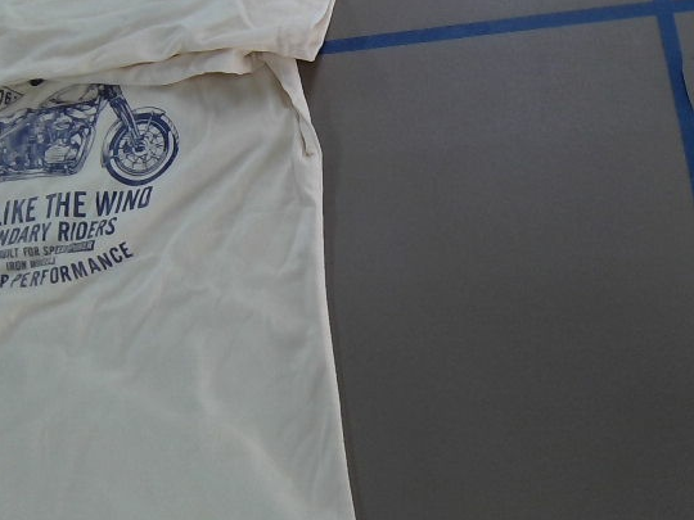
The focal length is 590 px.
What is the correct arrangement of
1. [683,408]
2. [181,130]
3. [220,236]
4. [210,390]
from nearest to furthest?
[683,408] → [210,390] → [220,236] → [181,130]

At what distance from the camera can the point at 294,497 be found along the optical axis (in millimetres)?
318

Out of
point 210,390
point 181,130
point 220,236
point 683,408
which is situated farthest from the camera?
point 181,130

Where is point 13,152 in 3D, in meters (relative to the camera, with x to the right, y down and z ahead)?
(-0.223, -0.072, 0.404)

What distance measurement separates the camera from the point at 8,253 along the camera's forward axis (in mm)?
382

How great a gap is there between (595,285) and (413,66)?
17.6 cm

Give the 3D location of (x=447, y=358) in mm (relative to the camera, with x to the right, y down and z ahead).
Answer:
(56, 55, 327)

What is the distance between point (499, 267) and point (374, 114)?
0.124 metres

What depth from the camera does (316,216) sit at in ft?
1.165

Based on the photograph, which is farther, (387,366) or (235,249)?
(235,249)

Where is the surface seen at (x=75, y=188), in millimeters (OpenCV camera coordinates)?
(-174, -46, 387)

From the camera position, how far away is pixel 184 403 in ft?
1.119

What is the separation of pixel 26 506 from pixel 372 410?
0.664 ft

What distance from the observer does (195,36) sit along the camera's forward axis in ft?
1.233

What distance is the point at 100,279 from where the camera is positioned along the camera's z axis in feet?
1.212

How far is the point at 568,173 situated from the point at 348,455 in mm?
203

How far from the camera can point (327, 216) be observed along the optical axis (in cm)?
35.9

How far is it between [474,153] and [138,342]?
0.753 feet

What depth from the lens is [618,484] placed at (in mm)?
298

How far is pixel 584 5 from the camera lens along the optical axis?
367 mm

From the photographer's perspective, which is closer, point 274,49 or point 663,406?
point 663,406

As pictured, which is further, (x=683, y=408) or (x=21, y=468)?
(x=21, y=468)

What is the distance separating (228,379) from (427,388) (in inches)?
4.43
